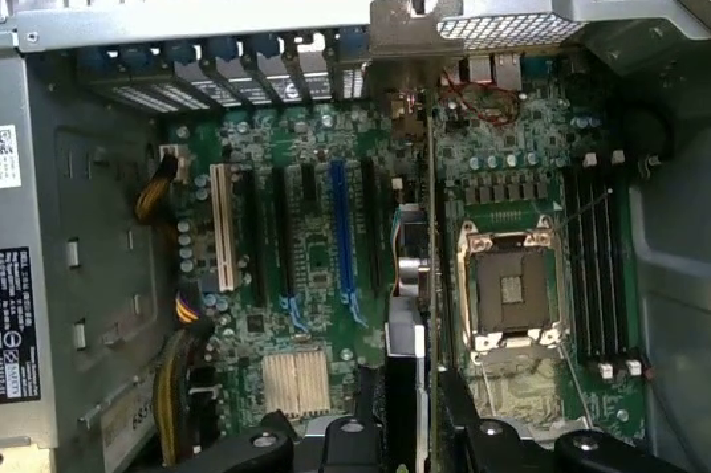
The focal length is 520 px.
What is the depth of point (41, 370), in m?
0.21
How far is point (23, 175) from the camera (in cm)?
21.4
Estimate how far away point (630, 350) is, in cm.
36.8
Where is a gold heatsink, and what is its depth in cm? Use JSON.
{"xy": [296, 380], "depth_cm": 36.0}
